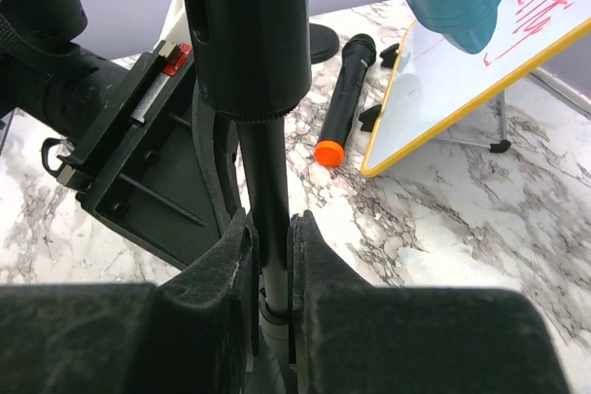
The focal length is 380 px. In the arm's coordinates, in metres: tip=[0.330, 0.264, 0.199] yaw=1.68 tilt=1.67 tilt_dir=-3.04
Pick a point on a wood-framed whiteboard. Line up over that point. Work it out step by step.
Wood-framed whiteboard: pixel (551, 6)
Spot straight below the gripper: (299, 378)
Offset right in the picture ≈ 0.190 m
Offset up in the picture ≈ 0.179 m
Picture right, in the arm's axes = (cos(yaw), sin(yaw)) = (cos(1.68), sin(1.68)) = (-0.109, 0.994)
Picture up, in the arm's axes = (-sin(yaw), cos(yaw)) = (-0.994, -0.109)
Move = offset right * picture right + offset up * picture up = 0.190 * (-0.109, 0.994) + 0.179 * (-0.994, -0.109) = (-0.199, 0.169) m
New position = tip + move = (0.330, 0.264) + (-0.199, 0.169) = (0.131, 0.433) m
Distance to move = sqrt((-0.199)^2 + 0.169^2) = 0.261 m
Lined up before moving (within 0.02 m)? 0.261 >= 0.02, so no
